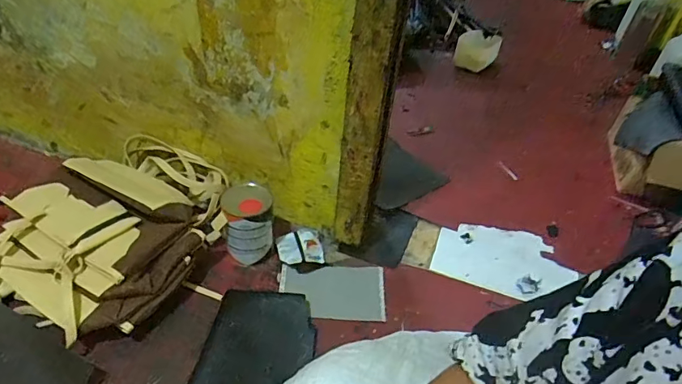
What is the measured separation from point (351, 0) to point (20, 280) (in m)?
0.747

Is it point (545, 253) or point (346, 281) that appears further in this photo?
point (545, 253)

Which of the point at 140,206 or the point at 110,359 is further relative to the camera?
the point at 140,206

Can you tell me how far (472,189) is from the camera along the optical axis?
4.169ft

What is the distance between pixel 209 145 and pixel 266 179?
5.93 inches

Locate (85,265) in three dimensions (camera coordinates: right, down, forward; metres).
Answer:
(-0.455, 0.131, 0.834)

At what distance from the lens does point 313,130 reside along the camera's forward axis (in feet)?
2.986

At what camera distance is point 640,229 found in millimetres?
1265

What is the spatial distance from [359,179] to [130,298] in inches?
18.07

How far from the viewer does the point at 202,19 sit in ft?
2.835

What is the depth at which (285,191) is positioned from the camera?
1026 mm

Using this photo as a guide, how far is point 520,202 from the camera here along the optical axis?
4.309 ft

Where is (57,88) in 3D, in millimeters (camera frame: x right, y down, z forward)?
(-708, -257, 1167)

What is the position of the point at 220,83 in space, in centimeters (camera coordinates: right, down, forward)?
(-24.0, -21.6, 93.6)

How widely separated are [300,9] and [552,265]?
0.770 meters

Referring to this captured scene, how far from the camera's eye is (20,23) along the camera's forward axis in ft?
3.463

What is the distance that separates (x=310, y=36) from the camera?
80.7cm

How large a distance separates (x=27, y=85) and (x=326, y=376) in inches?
43.34

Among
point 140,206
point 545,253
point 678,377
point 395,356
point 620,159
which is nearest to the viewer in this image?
point 678,377

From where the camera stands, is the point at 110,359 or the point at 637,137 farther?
the point at 637,137

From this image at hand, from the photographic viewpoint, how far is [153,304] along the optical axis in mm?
828

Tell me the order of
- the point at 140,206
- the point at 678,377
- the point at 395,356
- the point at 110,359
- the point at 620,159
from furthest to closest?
the point at 620,159, the point at 140,206, the point at 110,359, the point at 395,356, the point at 678,377

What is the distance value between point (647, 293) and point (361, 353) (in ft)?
1.446
